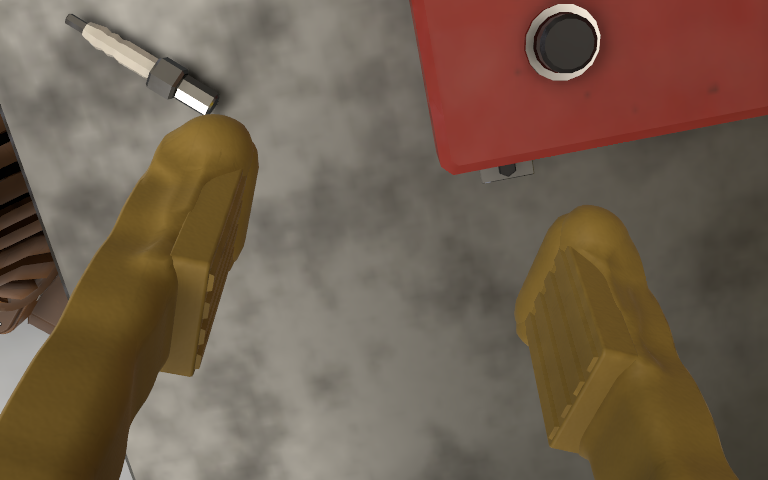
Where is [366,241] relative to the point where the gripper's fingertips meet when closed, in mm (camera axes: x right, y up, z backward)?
(-12, -2, -254)

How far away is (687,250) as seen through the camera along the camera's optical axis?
1.278ft

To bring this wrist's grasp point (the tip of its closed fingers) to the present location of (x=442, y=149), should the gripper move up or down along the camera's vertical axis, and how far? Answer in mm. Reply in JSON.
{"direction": "up", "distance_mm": 40}

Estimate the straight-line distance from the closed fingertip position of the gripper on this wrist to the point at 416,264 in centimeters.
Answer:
25.9

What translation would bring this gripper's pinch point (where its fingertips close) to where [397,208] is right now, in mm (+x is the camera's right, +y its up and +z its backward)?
(5, 16, -248)

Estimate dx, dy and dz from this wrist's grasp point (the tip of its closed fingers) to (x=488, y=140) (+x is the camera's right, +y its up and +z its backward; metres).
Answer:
(0.045, 0.044, -0.186)

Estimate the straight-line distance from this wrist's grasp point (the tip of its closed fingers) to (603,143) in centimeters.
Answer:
21.7

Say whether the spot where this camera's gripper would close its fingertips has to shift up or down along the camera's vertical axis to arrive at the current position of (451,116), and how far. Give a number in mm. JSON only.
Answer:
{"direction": "up", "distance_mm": 54}

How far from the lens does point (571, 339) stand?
11.5 cm

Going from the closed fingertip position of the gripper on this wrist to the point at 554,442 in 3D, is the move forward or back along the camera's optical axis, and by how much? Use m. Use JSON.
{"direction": "back", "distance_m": 0.023}

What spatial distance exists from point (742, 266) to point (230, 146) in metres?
0.355

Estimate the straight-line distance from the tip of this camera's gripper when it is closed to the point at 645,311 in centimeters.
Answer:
4.7

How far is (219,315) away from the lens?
40.4 centimetres

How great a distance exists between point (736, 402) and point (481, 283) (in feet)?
0.557

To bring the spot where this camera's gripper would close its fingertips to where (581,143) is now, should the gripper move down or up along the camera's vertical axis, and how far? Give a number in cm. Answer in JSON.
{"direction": "up", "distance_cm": 4.2}

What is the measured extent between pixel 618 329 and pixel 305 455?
0.354 meters

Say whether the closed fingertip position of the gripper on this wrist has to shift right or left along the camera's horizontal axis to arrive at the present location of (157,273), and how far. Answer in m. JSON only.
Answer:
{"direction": "left", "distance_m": 0.032}

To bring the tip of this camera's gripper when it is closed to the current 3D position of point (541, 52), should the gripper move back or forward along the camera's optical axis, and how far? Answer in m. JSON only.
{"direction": "forward", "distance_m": 0.160}

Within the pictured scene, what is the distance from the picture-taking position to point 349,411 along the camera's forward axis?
0.422m

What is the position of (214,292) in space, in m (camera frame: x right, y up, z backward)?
(-0.025, -0.008, -0.104)
